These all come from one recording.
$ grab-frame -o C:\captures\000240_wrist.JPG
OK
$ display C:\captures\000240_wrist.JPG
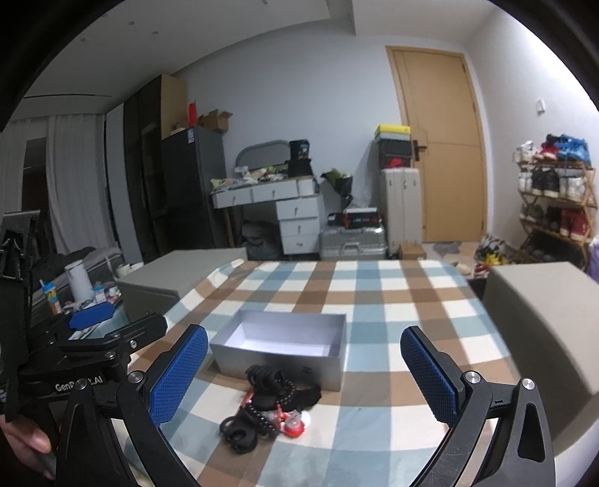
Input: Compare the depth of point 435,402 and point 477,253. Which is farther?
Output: point 477,253
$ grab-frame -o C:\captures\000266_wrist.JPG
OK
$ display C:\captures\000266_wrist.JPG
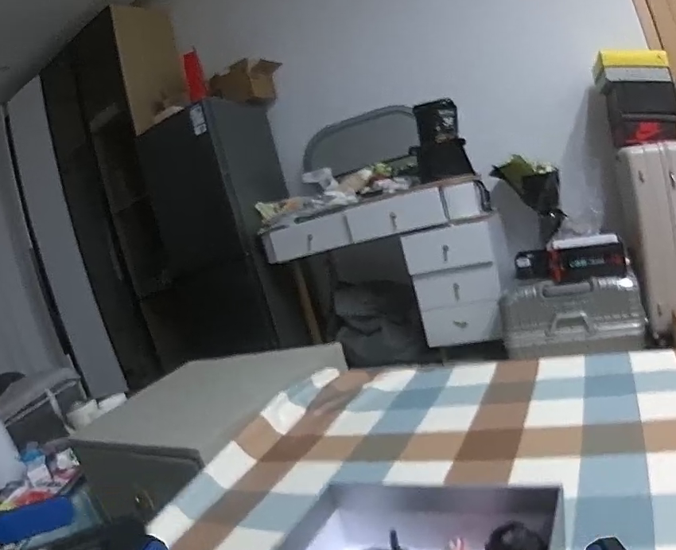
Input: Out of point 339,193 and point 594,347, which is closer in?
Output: point 594,347
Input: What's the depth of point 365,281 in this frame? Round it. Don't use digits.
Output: two hundred forty-two centimetres
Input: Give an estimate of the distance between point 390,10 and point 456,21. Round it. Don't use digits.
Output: thirty-three centimetres
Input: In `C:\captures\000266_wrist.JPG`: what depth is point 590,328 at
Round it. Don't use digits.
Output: one hundred forty centimetres
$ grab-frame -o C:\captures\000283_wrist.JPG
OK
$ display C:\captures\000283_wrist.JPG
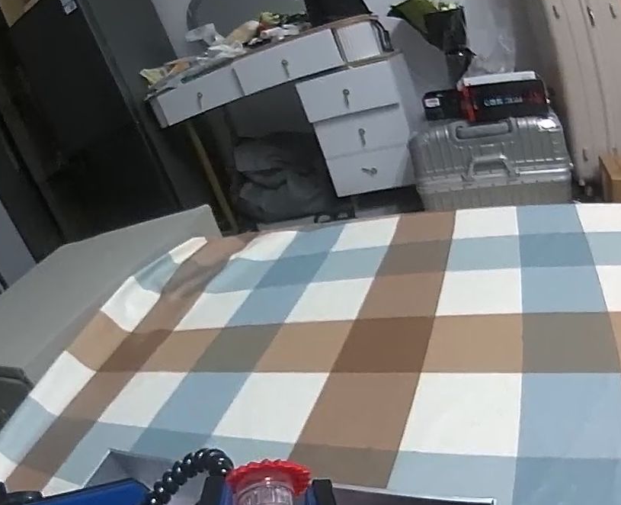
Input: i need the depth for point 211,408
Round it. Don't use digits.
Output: thirty-two centimetres
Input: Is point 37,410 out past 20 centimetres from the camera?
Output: yes
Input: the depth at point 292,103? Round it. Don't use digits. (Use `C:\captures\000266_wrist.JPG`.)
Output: two hundred forty-eight centimetres
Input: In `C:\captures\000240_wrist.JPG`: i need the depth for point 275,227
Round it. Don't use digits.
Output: two hundred twenty-three centimetres
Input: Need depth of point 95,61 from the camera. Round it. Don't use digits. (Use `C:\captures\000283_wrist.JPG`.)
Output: one hundred seventy-five centimetres
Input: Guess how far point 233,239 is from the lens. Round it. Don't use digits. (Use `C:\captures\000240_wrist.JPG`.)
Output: two hundred twenty-five centimetres
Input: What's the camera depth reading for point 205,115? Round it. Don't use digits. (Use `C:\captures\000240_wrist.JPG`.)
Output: one hundred ninety-nine centimetres
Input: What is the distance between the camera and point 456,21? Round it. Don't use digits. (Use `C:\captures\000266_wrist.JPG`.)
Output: two hundred three centimetres
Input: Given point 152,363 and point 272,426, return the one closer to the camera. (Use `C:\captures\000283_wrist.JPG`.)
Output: point 272,426
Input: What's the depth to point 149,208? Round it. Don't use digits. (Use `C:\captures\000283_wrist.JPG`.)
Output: two hundred eight centimetres
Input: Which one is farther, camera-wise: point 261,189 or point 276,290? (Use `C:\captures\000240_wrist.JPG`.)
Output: point 261,189
